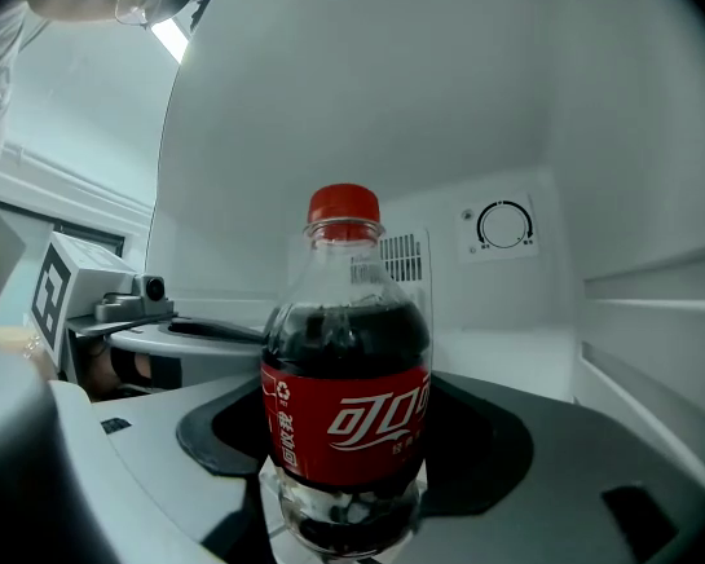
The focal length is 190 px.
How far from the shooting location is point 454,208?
0.163m

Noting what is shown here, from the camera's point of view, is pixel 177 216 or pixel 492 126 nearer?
pixel 492 126

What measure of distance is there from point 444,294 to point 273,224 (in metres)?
0.236

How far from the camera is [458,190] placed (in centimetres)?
15.9

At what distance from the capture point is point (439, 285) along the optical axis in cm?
17.1

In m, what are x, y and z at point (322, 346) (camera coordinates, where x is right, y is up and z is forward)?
(-0.010, -0.021, 0.062)

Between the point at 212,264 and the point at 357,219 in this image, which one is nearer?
the point at 357,219

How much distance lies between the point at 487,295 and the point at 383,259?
0.353 feet

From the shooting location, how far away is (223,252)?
0.236 meters

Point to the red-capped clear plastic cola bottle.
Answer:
(347, 419)

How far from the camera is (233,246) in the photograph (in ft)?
0.807

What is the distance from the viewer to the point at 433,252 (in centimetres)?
17.5

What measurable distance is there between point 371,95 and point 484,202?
0.417 ft

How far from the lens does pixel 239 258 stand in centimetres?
25.4

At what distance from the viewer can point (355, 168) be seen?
15.4 centimetres

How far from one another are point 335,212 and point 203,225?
0.231 meters

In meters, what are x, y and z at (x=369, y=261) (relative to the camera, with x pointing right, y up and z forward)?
(0.007, 0.009, 0.084)

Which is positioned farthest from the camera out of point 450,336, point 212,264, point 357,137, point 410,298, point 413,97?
point 212,264
